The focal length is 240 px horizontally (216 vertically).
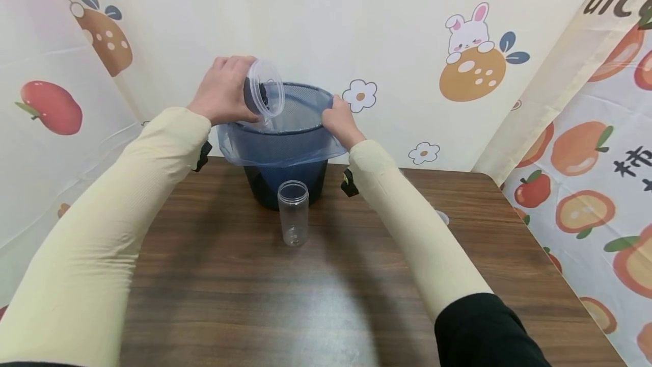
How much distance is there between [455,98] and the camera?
0.583 meters

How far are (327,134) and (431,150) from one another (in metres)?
0.405

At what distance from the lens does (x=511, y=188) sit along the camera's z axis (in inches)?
27.64

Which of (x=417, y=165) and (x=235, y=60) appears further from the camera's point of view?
(x=417, y=165)

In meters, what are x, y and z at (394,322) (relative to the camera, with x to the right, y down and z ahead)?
(0.122, 0.273, 0.420)

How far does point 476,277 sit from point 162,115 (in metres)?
0.399

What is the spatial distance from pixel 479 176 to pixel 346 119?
1.889ft

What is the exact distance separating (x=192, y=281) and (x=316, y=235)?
264 millimetres

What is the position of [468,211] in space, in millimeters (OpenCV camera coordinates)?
(379, 82, 627)

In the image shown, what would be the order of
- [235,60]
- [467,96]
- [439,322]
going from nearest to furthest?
1. [439,322]
2. [235,60]
3. [467,96]

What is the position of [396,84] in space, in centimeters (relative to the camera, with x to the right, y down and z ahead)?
(16.8, -26.2, 56.0)

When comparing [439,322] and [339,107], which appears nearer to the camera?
[439,322]

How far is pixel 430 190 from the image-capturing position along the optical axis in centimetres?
67.6

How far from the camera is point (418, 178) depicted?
0.727 m

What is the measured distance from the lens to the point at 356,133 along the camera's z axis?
37.6cm

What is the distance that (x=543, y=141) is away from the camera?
606mm

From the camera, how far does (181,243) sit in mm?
502

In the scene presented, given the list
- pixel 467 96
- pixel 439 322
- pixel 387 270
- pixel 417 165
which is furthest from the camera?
pixel 417 165

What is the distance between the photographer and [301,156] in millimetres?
447

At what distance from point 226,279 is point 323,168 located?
0.341 m

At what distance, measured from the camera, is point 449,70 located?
53.9cm

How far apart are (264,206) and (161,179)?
365mm

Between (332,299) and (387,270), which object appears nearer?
(332,299)
